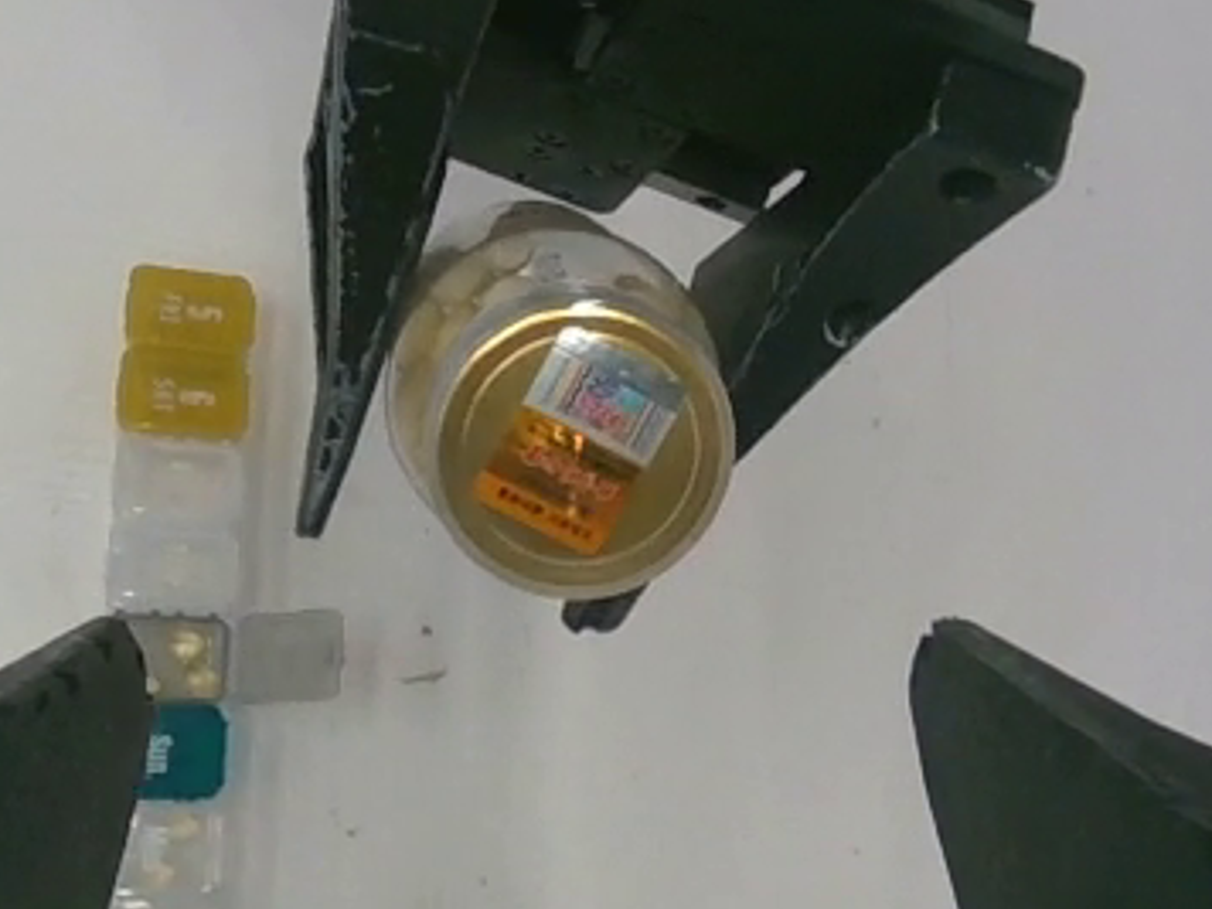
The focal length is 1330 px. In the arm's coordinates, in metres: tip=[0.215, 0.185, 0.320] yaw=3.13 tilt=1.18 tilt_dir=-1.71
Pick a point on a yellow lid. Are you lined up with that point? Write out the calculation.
Yellow lid: pixel (583, 444)
Spot straight below the gripper: (255, 797)
Gap right in the image ≈ 0.008 m
Gap up in the image ≈ 0.028 m
Image right, in the arm's axes = (cos(yaw), sin(yaw)) = (cos(3.13), sin(3.13)) = (-1.000, 0.012)
Image up, in the arm's axes = (-sin(yaw), cos(yaw)) = (-0.012, -1.000)
Move = gap right × image right + gap up × image up = 0.008 × (-1.000, 0.012) + 0.028 × (-0.012, -1.000) = (-0.008, -0.028) m
Goal = tip + move = (0.215, 0.185) + (-0.008, -0.028) = (0.207, 0.157) m
Length of the move = √((-0.008)² + (-0.028)²) = 0.029 m
Lined up (within 0.02 m)? 0.029 ≥ 0.02, so no
